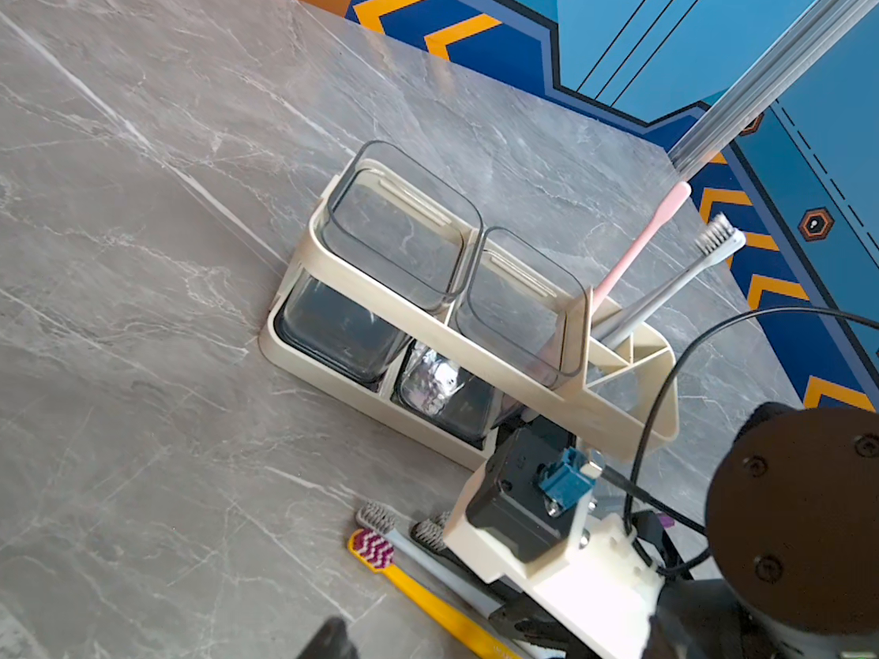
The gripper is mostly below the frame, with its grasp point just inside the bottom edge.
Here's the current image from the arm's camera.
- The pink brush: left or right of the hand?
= right
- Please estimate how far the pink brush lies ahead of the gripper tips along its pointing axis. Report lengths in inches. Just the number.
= 9.1
